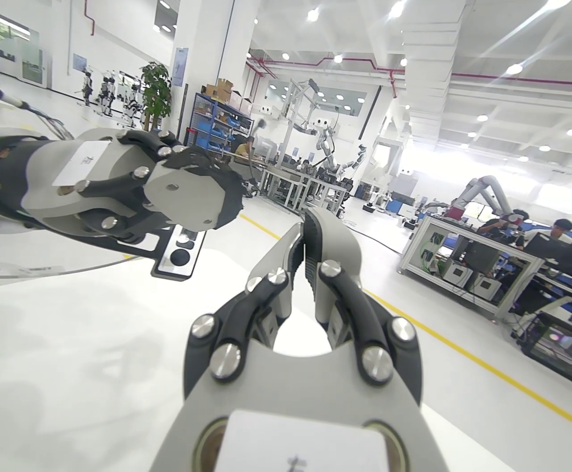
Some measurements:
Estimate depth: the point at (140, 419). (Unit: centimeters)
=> 21.2 centimeters
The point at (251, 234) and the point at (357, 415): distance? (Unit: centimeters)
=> 253.2 centimeters
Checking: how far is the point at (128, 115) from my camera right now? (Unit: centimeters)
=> 490.9 centimeters
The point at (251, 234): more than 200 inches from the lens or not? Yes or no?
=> no
